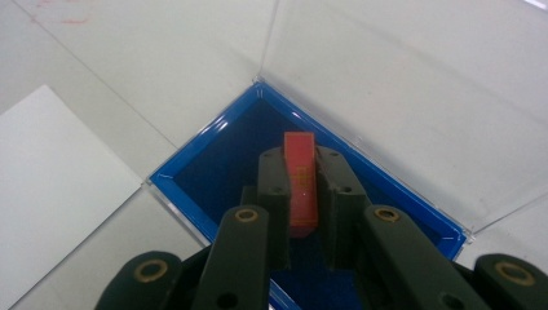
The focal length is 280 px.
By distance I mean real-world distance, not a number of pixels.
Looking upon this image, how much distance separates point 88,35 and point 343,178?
21.9 cm

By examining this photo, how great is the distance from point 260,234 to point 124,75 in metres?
0.173

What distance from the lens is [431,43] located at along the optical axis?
0.194 m

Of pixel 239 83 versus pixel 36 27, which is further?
pixel 36 27

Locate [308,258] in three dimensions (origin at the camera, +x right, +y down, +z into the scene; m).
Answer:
(0.016, 0.046, 0.125)

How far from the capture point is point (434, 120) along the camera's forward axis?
0.557ft

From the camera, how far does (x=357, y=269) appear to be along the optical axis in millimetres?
76

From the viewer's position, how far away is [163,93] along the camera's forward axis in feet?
0.598

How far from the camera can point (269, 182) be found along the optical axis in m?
0.084

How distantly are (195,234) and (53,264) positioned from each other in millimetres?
72

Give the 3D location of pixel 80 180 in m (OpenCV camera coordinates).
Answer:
(-0.109, 0.014, 0.158)

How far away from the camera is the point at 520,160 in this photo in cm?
15.9

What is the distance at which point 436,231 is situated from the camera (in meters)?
0.129

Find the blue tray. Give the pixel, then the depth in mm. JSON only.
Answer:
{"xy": [213, 164], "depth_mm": 144}

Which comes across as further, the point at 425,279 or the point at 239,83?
the point at 239,83

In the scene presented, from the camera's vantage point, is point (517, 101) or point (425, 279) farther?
point (517, 101)

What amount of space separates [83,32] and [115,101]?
0.072m

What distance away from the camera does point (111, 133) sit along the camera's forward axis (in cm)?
17.1
